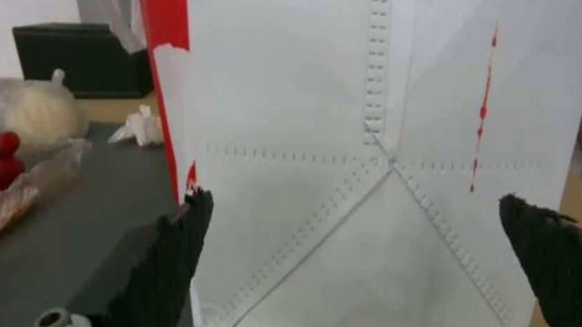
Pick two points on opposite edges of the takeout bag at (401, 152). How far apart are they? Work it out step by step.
Real size ≈ 21.2 cm
Edge pixels: (168, 152), (571, 152)
Size in the image = 571 - 168 = 403 px
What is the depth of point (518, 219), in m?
0.116
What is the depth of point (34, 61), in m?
0.625
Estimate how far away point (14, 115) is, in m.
0.420
